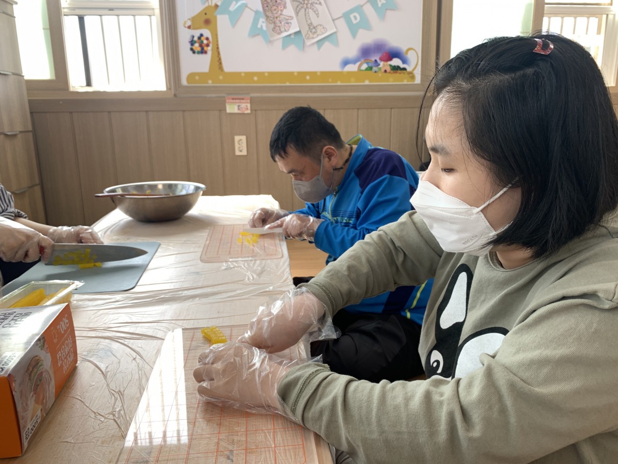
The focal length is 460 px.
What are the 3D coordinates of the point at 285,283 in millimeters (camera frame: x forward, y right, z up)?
(983, -51, -111)

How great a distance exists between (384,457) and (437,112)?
1.39ft

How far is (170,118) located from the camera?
256 centimetres

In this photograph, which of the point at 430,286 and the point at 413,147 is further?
the point at 413,147

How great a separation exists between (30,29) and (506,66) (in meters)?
2.68

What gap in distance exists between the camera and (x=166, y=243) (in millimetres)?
1296

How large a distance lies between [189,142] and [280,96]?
58cm

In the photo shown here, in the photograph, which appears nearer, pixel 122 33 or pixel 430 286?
pixel 430 286

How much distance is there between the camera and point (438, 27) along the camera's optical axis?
2.62 metres

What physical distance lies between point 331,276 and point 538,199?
38cm

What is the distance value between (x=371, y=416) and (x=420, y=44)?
2.54 m

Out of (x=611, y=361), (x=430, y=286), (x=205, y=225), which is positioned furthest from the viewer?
(x=205, y=225)

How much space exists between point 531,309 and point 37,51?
278 centimetres

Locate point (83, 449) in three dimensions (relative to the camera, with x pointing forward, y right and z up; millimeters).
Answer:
(501, -247, -239)

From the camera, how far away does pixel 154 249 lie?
1.23 meters

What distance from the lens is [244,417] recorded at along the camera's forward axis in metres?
0.55

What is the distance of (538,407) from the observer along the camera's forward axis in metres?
0.43

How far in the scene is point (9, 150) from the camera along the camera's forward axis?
85.0 inches

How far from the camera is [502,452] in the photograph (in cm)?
45

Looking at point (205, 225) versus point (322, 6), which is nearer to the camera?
point (205, 225)

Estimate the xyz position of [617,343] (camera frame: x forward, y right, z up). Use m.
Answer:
(0.44, 0.30, -0.11)

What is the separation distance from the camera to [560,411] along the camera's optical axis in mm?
433

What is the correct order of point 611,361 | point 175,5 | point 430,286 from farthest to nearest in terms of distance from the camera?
point 175,5, point 430,286, point 611,361
